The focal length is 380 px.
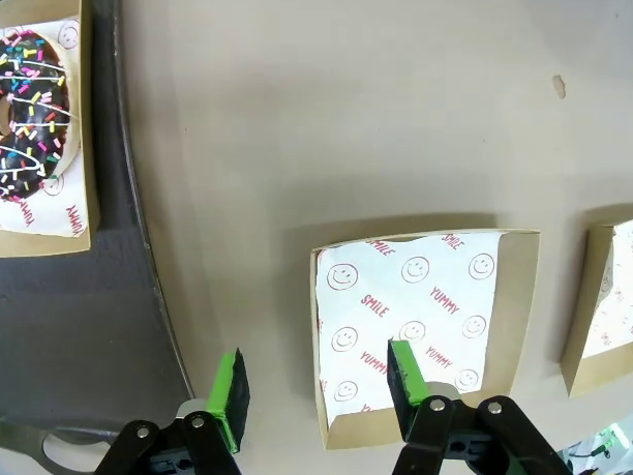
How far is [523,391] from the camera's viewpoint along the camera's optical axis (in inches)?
10.18

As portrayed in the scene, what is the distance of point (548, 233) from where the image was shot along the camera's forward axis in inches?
8.64

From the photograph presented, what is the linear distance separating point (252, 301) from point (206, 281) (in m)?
0.030

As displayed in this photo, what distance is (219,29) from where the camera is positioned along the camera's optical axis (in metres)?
0.175

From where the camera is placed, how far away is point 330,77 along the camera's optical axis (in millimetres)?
186

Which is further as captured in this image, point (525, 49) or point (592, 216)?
point (592, 216)

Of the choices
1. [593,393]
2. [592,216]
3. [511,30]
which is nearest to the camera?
[511,30]

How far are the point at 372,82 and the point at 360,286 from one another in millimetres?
117

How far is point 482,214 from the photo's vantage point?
213mm

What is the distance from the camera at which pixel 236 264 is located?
0.212 m

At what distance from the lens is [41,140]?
14.2 centimetres

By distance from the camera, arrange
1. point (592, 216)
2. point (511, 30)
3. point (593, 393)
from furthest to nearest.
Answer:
point (593, 393), point (592, 216), point (511, 30)

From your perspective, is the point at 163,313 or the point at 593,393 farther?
the point at 593,393

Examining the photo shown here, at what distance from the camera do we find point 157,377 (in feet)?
0.749

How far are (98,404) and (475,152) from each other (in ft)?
1.039

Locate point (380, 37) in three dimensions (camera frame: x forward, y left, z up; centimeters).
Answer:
(18.1, -3.5, 10.8)

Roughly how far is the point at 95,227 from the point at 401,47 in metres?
0.192

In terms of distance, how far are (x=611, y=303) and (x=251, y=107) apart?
31.3 centimetres

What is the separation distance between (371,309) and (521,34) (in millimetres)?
198

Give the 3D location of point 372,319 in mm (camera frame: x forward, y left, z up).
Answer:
(228, -35, -51)

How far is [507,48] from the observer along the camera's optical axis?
0.606ft

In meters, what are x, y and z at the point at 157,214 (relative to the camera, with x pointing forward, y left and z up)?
(0.201, 0.091, 0.013)

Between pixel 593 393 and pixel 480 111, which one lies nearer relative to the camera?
pixel 480 111
